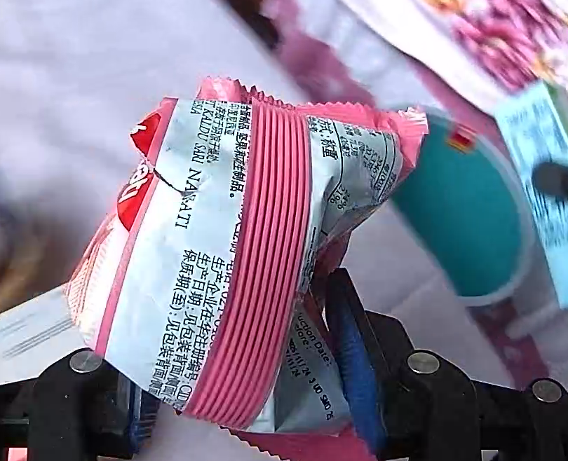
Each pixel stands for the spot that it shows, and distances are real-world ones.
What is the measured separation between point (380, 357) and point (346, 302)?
20mm

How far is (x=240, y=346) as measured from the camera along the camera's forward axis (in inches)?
2.89

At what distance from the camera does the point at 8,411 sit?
0.217 feet

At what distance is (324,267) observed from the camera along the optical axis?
109mm

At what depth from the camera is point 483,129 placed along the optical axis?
1.629 feet

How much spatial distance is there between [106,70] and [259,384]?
0.995ft

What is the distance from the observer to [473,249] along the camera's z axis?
51.3cm

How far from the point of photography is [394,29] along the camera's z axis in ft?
1.701

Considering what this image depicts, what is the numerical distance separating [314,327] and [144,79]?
0.902 feet

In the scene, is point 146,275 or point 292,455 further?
point 292,455

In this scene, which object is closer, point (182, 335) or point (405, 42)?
point (182, 335)

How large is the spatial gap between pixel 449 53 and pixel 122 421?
0.535 m

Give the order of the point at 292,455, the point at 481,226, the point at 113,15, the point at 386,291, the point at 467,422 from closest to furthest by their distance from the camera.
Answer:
the point at 467,422, the point at 292,455, the point at 386,291, the point at 113,15, the point at 481,226

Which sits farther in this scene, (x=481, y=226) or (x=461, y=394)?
(x=481, y=226)

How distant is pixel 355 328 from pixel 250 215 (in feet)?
0.126

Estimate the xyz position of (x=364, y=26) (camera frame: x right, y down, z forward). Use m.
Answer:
(0.128, -0.305, 0.594)

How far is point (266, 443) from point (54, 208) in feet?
0.703

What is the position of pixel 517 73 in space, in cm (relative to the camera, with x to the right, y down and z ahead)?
(27.6, -17.2, 42.5)

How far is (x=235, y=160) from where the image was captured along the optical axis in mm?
75

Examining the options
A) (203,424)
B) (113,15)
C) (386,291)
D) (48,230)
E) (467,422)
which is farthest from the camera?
(113,15)

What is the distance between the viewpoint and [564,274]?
200mm

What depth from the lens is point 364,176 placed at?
0.281 feet

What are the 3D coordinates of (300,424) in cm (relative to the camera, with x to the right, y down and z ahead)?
(0.4, 4.2, 8.6)
